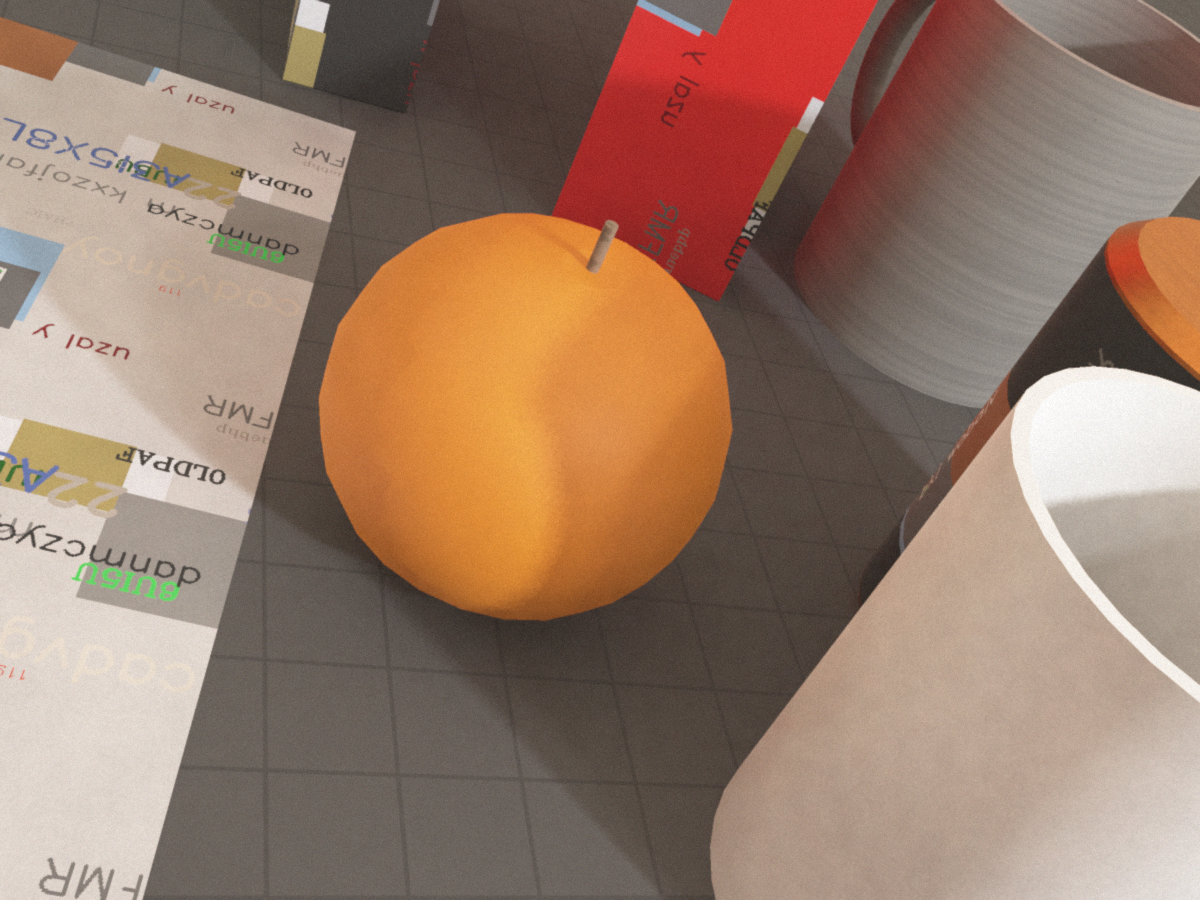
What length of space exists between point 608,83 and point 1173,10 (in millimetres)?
653

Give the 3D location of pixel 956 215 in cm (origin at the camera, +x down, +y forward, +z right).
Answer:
(-6.6, 36.9, 10.1)

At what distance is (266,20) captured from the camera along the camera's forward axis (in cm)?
42.1

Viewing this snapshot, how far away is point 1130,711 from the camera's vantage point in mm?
168

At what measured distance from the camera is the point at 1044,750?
17.8 cm

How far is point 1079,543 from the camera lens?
244 mm

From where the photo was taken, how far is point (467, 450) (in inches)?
8.87

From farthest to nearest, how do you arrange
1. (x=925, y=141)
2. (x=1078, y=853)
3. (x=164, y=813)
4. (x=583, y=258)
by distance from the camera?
1. (x=925, y=141)
2. (x=583, y=258)
3. (x=164, y=813)
4. (x=1078, y=853)

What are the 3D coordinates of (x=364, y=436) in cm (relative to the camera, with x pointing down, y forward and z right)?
(-0.2, 23.5, -4.2)

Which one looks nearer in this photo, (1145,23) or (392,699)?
(392,699)

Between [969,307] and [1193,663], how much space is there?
160 millimetres

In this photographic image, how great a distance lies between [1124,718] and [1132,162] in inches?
8.83

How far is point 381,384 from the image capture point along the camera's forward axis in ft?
0.761

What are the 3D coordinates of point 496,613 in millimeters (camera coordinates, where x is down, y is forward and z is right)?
(32, 252, -20)

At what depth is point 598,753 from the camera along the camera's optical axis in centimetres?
25.9

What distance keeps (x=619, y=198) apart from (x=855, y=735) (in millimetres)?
216

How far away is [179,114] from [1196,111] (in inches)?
10.78

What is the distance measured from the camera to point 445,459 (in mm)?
227

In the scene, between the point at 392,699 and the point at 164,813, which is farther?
the point at 392,699

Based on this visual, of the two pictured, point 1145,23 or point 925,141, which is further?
point 1145,23

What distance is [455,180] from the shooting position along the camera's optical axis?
0.393 metres

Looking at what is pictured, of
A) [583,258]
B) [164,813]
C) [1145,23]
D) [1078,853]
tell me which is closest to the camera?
[1078,853]

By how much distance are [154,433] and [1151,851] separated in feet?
0.672
